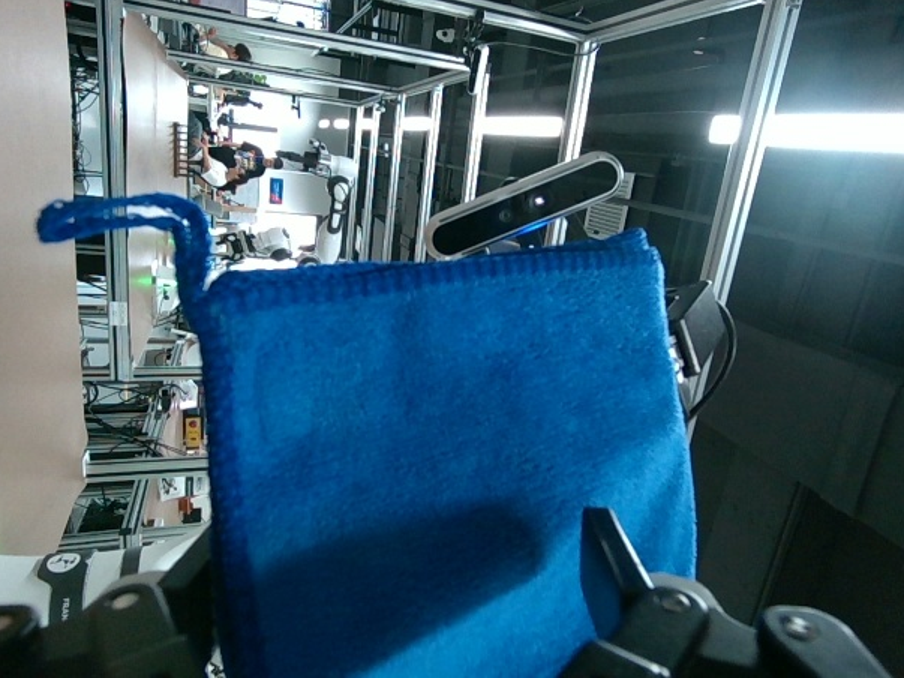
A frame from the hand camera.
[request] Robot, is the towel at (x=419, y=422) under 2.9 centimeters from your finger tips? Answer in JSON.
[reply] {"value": false}
